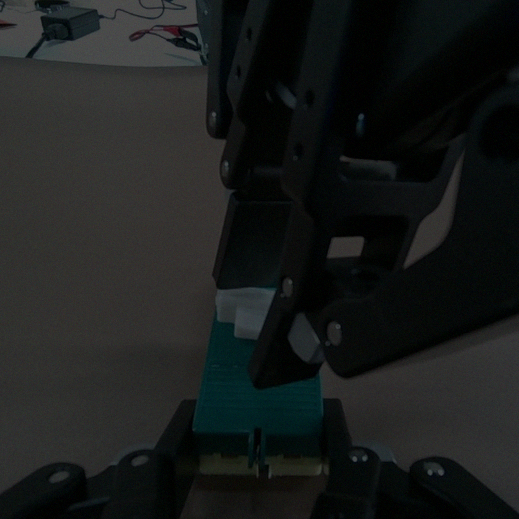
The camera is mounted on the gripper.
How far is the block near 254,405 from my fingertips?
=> 1.2 in.
